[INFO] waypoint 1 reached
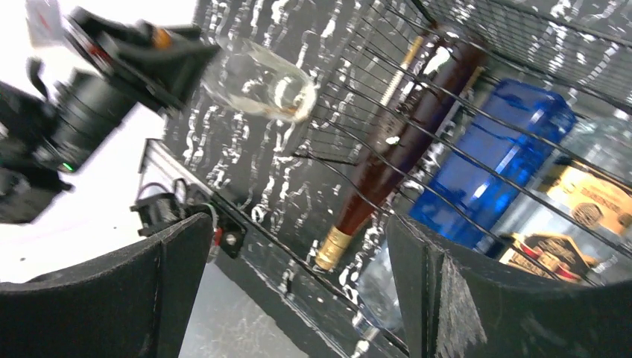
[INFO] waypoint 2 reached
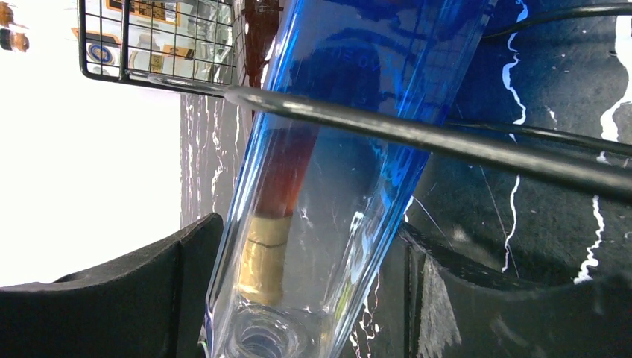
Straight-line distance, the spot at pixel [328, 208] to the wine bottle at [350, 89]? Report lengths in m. 0.042 meters
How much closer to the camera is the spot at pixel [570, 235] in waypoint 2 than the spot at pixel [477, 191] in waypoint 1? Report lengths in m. 0.188 meters
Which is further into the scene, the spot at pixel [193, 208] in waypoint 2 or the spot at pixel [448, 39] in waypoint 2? the spot at pixel [193, 208] in waypoint 2
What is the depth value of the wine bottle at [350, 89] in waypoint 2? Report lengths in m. 0.100 meters
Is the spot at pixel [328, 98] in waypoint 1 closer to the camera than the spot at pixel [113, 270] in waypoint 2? no
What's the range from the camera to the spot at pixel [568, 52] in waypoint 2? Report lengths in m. 0.114 meters
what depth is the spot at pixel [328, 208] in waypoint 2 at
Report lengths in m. 0.116 meters
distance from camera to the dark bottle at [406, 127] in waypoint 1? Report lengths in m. 0.342 meters
